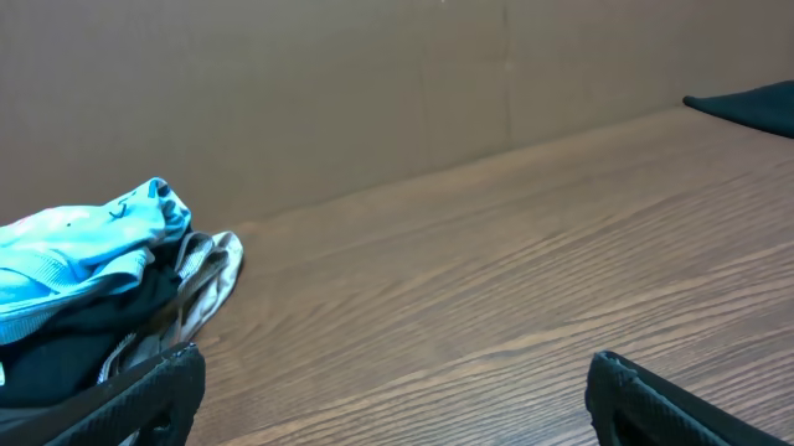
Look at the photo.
For the fingertips to be even with the cloth at (53, 359), the arm must advance 12.0 cm.
The cloth at (53, 359) lies to the gripper's left.
